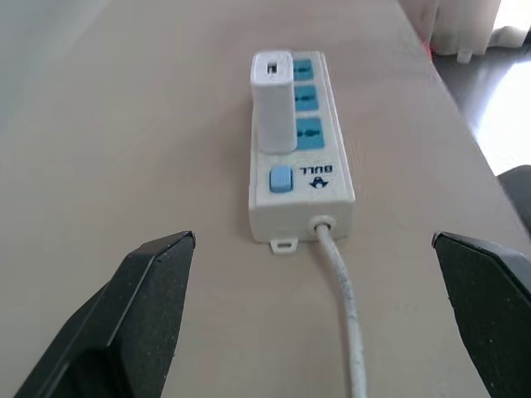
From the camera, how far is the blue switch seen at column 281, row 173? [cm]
19.8 centimetres

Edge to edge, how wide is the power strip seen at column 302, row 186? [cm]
5.5 centimetres

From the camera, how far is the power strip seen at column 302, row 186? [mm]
196 millimetres

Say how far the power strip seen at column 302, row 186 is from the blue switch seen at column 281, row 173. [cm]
1.3 centimetres

